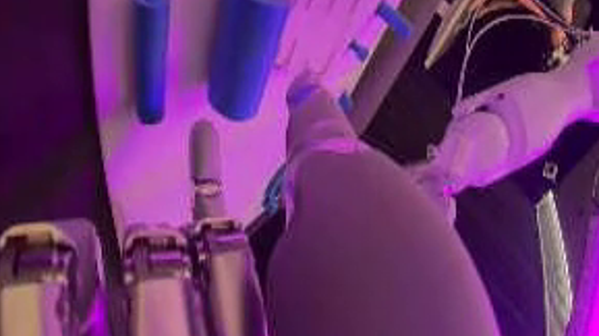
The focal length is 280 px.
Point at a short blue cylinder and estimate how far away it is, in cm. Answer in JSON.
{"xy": [255, 9], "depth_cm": 11.1}
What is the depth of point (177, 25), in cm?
11.7
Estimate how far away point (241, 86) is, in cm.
13.9
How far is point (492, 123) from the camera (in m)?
0.34
